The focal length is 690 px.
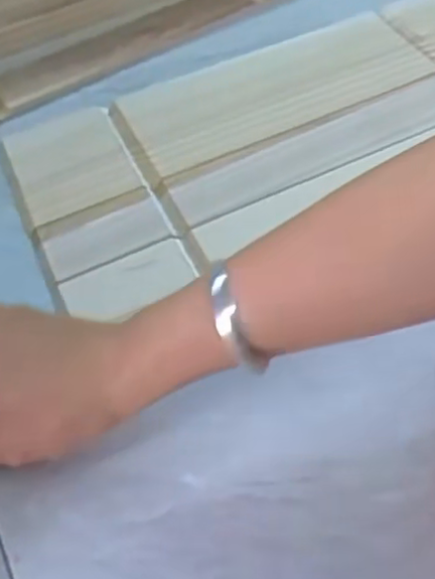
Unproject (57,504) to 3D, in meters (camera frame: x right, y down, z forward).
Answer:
(-0.086, 0.117, 0.403)

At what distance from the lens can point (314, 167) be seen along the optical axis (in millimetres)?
526

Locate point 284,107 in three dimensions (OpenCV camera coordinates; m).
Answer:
(0.057, -0.155, 0.571)

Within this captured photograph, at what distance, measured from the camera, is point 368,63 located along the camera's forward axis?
593 mm

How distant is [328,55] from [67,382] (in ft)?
1.32

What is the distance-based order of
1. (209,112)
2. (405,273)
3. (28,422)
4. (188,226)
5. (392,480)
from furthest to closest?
(209,112)
(188,226)
(392,480)
(28,422)
(405,273)

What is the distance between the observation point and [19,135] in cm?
58.4

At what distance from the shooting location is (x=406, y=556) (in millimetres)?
362

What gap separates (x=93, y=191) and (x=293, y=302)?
0.26 m

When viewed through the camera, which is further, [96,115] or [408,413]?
[96,115]

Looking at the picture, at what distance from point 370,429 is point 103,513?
15.6 cm

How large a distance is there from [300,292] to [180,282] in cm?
17.0

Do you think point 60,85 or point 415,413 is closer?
point 415,413

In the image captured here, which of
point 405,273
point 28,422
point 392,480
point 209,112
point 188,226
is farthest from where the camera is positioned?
point 209,112

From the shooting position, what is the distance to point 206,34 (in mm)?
656

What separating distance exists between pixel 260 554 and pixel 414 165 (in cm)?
21.6

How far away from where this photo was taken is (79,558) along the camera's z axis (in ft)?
1.27

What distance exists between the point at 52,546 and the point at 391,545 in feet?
0.59

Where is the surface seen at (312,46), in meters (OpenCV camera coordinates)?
(0.088, -0.225, 0.615)

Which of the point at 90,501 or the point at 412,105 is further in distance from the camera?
the point at 412,105

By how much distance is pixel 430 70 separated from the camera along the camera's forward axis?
22.96 inches

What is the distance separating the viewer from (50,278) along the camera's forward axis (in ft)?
1.61

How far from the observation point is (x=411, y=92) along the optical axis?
1.857 feet
